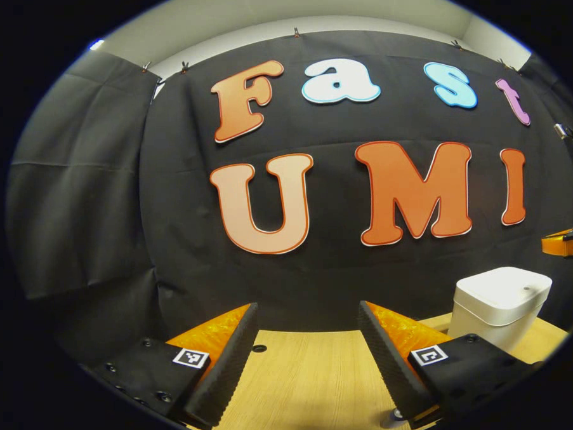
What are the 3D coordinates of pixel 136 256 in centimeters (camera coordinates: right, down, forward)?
(-53.8, 16.2, 56.2)

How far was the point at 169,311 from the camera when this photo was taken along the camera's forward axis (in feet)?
1.976

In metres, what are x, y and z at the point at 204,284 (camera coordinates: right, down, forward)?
(-0.293, 0.269, 0.632)

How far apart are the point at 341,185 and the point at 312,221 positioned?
0.139 metres

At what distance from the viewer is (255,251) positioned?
0.607 meters

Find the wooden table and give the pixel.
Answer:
[308,378]

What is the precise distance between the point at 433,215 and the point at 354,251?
26.2cm

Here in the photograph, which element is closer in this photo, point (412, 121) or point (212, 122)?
point (412, 121)

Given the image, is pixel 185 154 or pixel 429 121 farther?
pixel 185 154

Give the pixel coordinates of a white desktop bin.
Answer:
(497, 302)

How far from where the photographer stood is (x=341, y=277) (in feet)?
1.815

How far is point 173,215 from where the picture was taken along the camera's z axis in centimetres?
62.8

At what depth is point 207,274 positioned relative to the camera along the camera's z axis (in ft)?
2.091

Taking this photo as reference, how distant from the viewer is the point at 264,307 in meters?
0.619

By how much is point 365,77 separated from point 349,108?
0.181m

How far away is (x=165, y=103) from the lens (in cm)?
67.4

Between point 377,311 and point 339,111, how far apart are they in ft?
1.968

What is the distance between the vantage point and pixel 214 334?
9.2cm
